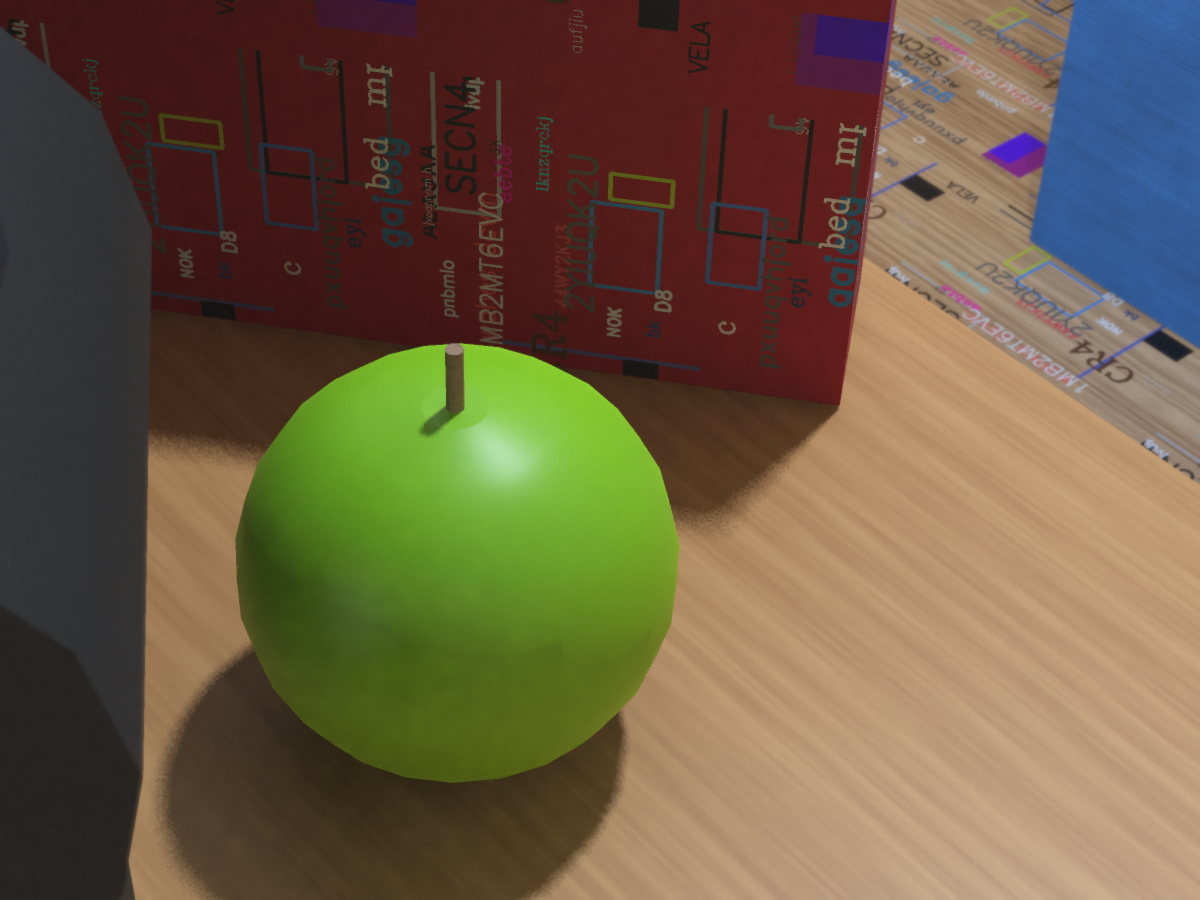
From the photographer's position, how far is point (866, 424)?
40.0 centimetres

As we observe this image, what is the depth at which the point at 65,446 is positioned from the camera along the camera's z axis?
0.508 ft

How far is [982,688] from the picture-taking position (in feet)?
1.16

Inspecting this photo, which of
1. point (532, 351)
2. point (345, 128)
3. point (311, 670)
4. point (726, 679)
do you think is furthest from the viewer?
point (532, 351)

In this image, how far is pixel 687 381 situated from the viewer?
405mm

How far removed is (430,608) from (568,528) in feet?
0.07

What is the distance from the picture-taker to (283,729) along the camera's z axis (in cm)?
34.4

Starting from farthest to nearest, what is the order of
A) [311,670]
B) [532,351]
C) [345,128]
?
[532,351]
[345,128]
[311,670]

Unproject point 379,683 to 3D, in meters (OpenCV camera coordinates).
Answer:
(-0.029, 0.031, 0.304)

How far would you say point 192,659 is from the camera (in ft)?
1.16

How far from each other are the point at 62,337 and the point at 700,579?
0.711 feet

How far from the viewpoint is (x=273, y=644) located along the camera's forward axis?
1.027ft

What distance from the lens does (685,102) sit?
0.37 m

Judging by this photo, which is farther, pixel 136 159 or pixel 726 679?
pixel 136 159

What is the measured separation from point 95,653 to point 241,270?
26.6 centimetres

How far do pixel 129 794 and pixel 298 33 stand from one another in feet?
0.78

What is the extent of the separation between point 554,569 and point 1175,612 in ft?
0.39

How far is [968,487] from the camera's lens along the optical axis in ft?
1.27

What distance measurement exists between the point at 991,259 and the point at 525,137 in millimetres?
1638

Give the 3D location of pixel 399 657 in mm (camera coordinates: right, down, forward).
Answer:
(-26, 27, 302)

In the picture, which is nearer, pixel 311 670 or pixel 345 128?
pixel 311 670

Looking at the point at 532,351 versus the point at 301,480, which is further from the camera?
the point at 532,351

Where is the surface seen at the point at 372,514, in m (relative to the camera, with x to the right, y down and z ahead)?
(-0.030, 0.008, 0.302)
